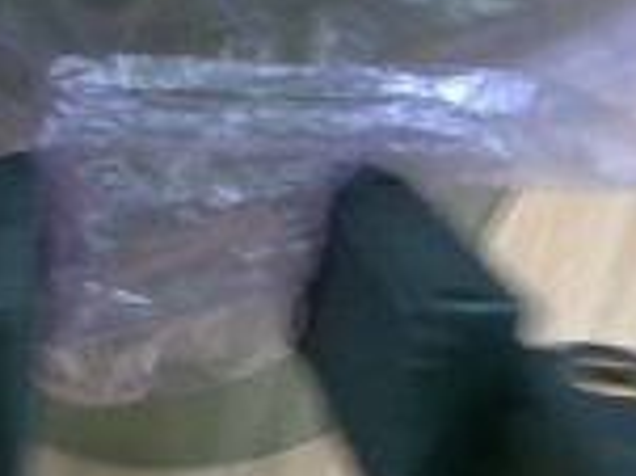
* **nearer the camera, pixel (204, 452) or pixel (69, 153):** Pixel (69, 153).
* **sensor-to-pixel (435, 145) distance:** 3.8 in.
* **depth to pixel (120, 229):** 3.4 in.
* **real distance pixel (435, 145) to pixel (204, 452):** 5.3 in.
